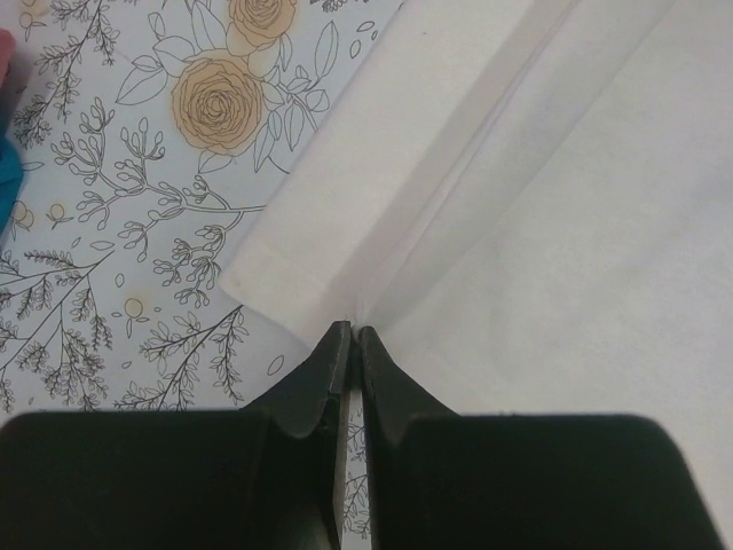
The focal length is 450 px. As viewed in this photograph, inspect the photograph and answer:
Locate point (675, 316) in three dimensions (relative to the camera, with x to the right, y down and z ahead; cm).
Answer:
(12.2, 1.4, 17.0)

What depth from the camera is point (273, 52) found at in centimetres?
17.4

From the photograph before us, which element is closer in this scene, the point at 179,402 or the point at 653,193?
the point at 653,193

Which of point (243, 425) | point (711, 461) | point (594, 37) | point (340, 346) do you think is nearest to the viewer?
point (243, 425)

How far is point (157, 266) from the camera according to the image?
0.196 meters

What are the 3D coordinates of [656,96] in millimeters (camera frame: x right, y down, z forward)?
(106, -65, 157)

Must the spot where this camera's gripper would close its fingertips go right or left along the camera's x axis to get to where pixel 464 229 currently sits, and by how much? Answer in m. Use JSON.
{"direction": "right", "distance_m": 0.041}

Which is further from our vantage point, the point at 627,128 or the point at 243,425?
the point at 627,128

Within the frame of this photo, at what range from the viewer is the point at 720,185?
0.529 feet

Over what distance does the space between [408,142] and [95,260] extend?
0.147 m

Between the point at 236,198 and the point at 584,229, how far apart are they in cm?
13.7

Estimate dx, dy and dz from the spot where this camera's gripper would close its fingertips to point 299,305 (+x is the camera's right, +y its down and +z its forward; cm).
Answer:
(-2.1, -0.8, 2.8)

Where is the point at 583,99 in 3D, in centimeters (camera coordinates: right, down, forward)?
(8.0, -6.4, 15.8)

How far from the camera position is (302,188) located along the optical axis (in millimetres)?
171

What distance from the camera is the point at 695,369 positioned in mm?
174

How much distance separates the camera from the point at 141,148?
7.42 inches

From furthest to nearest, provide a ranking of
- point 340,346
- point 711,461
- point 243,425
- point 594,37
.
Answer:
point 711,461
point 594,37
point 340,346
point 243,425

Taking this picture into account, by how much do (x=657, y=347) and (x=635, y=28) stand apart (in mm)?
117

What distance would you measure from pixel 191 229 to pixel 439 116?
0.364 ft

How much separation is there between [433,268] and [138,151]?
13.3 centimetres

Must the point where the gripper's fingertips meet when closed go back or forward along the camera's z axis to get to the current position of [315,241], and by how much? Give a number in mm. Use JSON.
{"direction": "forward", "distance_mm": 23}

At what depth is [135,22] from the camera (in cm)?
18.0

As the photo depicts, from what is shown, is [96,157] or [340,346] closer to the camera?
[340,346]

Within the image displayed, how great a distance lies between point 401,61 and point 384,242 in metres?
0.065

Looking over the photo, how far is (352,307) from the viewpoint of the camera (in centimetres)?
17.3

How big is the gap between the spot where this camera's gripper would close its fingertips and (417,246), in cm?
4.3

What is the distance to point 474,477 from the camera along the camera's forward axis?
0.102 feet
